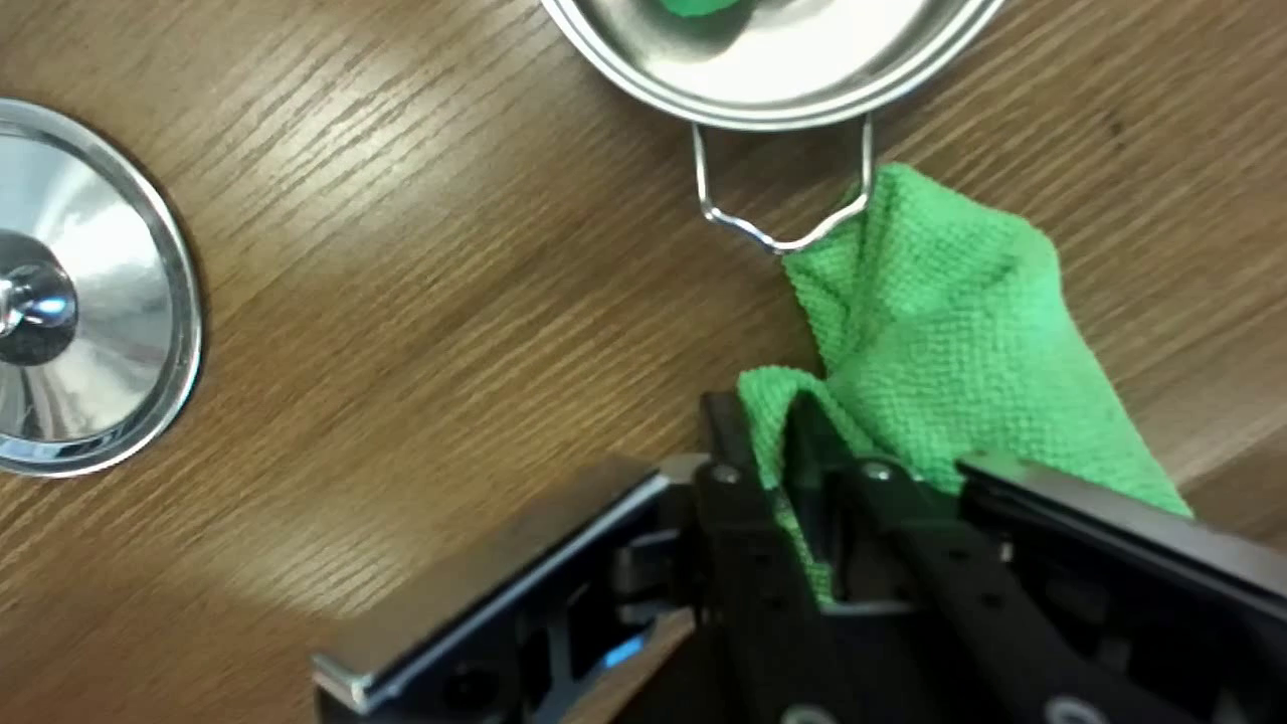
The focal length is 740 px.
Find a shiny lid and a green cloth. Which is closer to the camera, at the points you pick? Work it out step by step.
Shiny lid: at (101, 305), depth ≈ 18.6 cm
Green cloth: at (958, 360), depth ≈ 14.2 cm
Depths: 14.2 < 18.6
Closer to the camera: green cloth
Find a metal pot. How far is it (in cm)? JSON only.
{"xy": [779, 63], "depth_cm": 16.5}
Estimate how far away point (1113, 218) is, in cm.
16.9
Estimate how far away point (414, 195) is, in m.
0.179
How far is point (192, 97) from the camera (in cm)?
17.7
